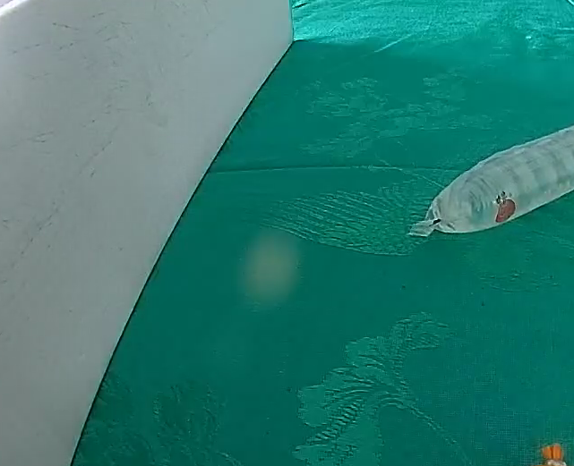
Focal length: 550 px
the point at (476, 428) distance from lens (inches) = 5
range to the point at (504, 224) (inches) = 7
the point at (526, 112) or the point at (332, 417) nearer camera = point at (332, 417)
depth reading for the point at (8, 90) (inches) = 5
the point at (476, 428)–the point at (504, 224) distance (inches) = 3
